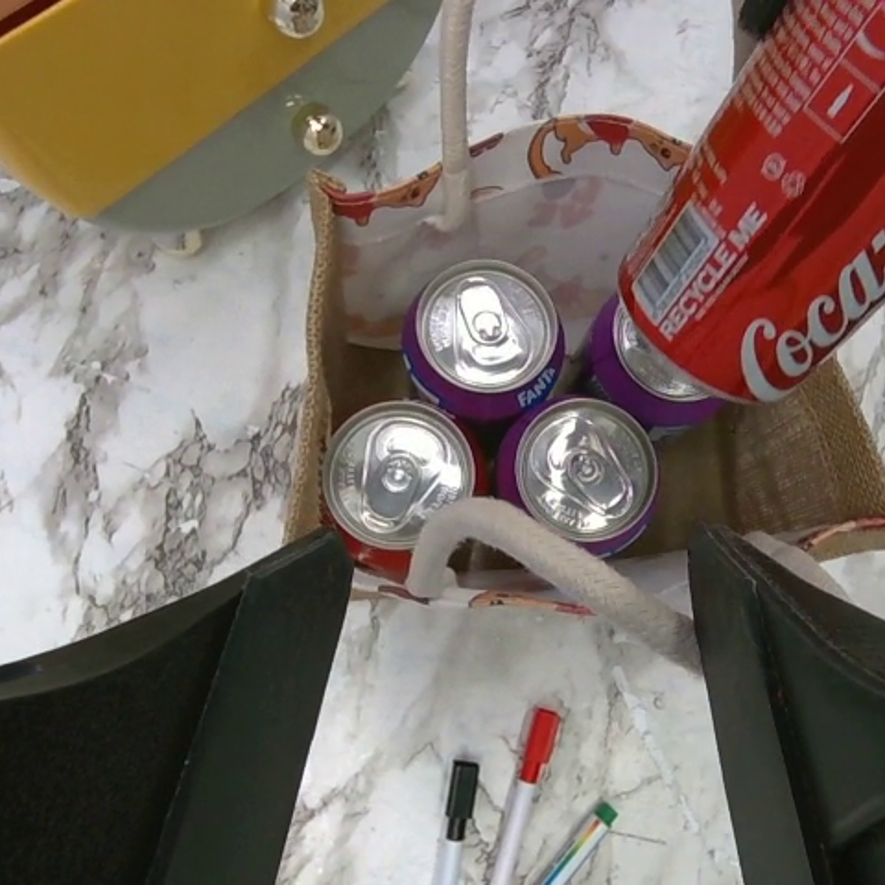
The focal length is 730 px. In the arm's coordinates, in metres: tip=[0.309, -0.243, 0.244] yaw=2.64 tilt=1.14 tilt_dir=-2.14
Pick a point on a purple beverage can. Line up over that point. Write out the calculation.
Purple beverage can: pixel (482, 332)
Going straight down, the gripper lands at: (515, 545)
Gap right in the image ≈ -0.004 m
Gap up in the image ≈ 0.092 m
Image right, in the arm's axes = (cos(yaw), sin(yaw)) = (cos(2.64), sin(2.64)) = (-0.877, 0.481)
Image up, in the arm's axes = (-sin(yaw), cos(yaw)) = (-0.481, -0.877)
Move = gap right × image right + gap up × image up = -0.004 × (-0.877, 0.481) + 0.092 × (-0.481, -0.877) = (-0.041, -0.083) m
New position = tip + move = (0.309, -0.243) + (-0.041, -0.083) = (0.268, -0.326) m
Length of the move = √((-0.041)² + (-0.083)²) = 0.093 m
Lined up before moving (within 0.02 m)? 0.093 ≥ 0.02, so no
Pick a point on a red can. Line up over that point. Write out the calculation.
Red can: pixel (874, 120)
Going straight down, the gripper lands at: (515, 545)
Gap right in the image ≈ 0.067 m
Gap up in the image ≈ 0.078 m
Image right, in the arm's axes = (cos(yaw), sin(yaw)) = (cos(2.64), sin(2.64)) = (-0.877, 0.481)
Image up, in the arm's axes = (-sin(yaw), cos(yaw)) = (-0.481, -0.877)
Move = gap right × image right + gap up × image up = 0.067 × (-0.877, 0.481) + 0.078 × (-0.481, -0.877) = (-0.096, -0.036) m
New position = tip + move = (0.309, -0.243) + (-0.096, -0.036) = (0.213, -0.279) m
Length of the move = √((-0.096)² + (-0.036)²) = 0.103 m
Lined up before moving (within 0.02 m)? 0.103 ≥ 0.02, so no
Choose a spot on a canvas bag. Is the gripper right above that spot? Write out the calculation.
Canvas bag: pixel (552, 198)
Going straight down, the gripper lands at: (515, 545)
Gap right in the image ≈ 0.024 m
Gap up in the image ≈ 0.159 m
Image right, in the arm's axes = (cos(yaw), sin(yaw)) = (cos(2.64), sin(2.64)) = (-0.877, 0.481)
Image up, in the arm's axes = (-sin(yaw), cos(yaw)) = (-0.481, -0.877)
Move = gap right × image right + gap up × image up = 0.024 × (-0.877, 0.481) + 0.159 × (-0.481, -0.877) = (-0.098, -0.128) m
New position = tip + move = (0.309, -0.243) + (-0.098, -0.128) = (0.211, -0.371) m
Length of the move = √((-0.098)² + (-0.128)²) = 0.161 m
Lined up (within 0.02 m)? 0.161 ≥ 0.02, so no
